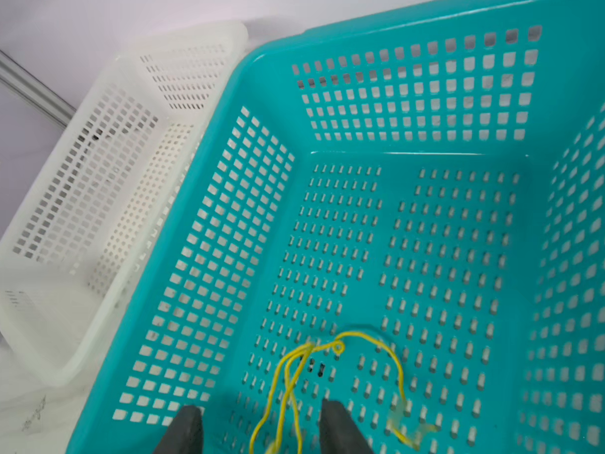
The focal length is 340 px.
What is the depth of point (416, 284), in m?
0.247
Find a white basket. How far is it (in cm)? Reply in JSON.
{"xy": [62, 271], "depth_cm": 45.3}
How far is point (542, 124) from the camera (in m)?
0.221
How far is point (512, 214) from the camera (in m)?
0.233
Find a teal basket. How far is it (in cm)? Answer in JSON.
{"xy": [436, 185], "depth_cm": 26.8}
